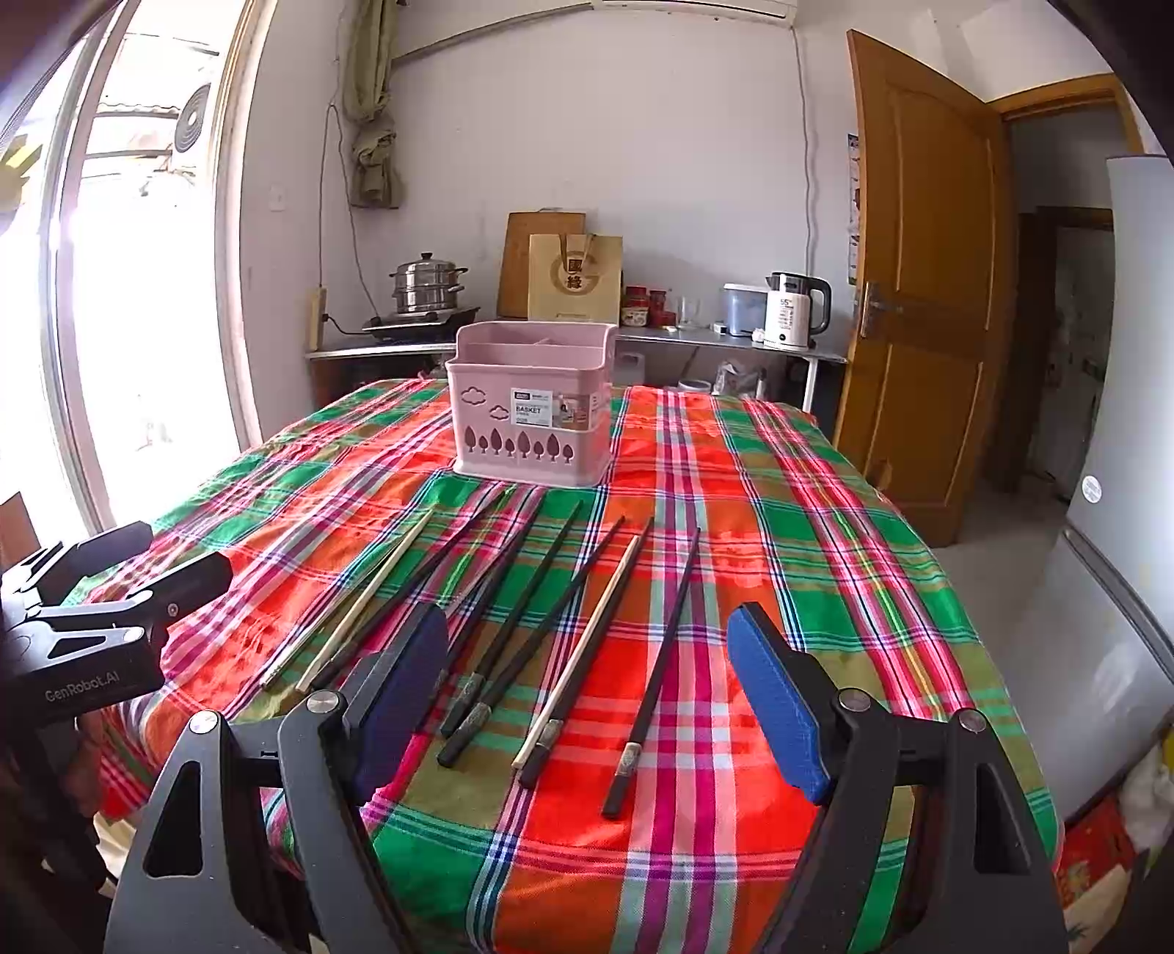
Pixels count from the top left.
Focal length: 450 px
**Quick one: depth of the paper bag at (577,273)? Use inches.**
54.4 in

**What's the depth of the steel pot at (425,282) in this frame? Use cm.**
140.5 cm

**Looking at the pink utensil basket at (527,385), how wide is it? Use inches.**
5.9 in

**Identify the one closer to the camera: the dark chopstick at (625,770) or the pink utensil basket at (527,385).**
the dark chopstick

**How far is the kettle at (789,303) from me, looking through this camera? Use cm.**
116.0 cm

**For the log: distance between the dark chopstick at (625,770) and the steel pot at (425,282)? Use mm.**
1613 mm

